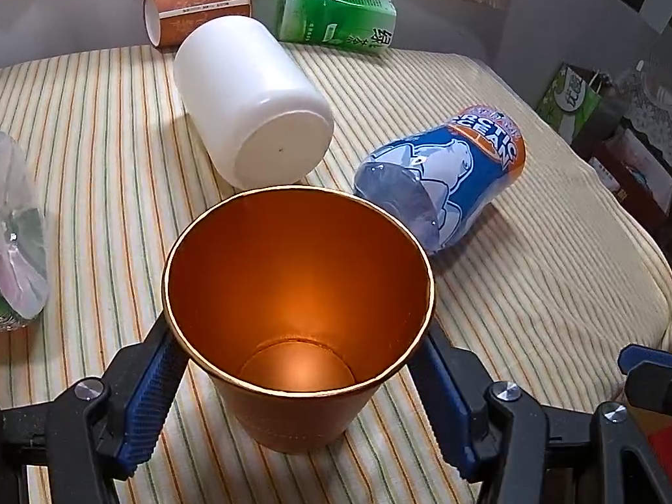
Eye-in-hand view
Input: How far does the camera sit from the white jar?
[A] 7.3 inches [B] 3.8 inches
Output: A
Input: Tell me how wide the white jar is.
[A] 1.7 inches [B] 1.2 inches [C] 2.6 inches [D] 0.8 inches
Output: C
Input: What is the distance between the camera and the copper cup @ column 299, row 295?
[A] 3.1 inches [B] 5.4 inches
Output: B
